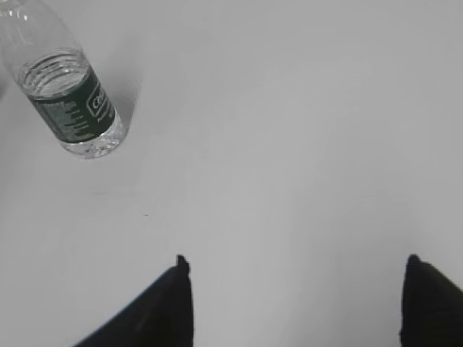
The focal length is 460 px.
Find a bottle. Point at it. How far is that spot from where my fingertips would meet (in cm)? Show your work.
Where the fingertips would meet: at (296, 294), depth ≈ 12.1 cm
Bottle: at (63, 88), depth ≈ 38.9 cm
Forward = object depth - fingertip depth = 38.9 - 12.1 = 26.8 cm
Right of the fingertips ≈ -19.7 cm
Down from the fingertips ≈ -11.6 cm
Distance = √(forward² + right² + down²) = √(26.8² + (-19.7)² + (-11.6)²) = 35.2 cm
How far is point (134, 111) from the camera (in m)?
0.500
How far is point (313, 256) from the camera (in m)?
0.389
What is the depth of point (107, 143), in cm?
45.4
